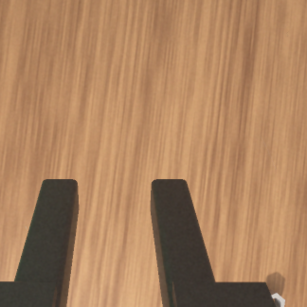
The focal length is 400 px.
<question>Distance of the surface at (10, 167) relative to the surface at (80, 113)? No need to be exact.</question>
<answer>5 centimetres</answer>
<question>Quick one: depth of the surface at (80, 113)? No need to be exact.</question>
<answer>23 centimetres</answer>
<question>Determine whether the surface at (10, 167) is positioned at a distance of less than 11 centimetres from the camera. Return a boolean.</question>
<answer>false</answer>
